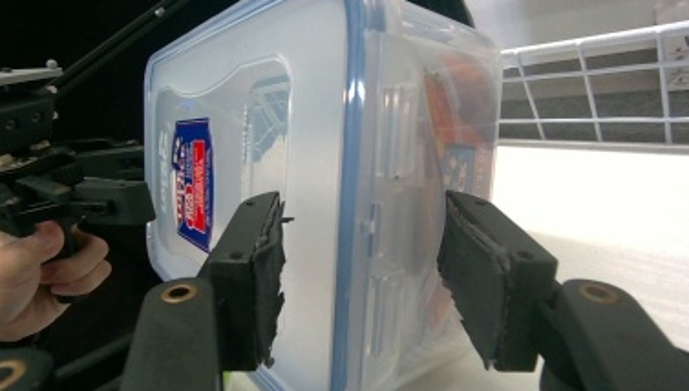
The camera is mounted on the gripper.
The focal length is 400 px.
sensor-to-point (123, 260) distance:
118 centimeters
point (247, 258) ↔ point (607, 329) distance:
6 centimeters
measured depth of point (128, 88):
107 centimeters
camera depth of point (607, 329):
6 centimeters
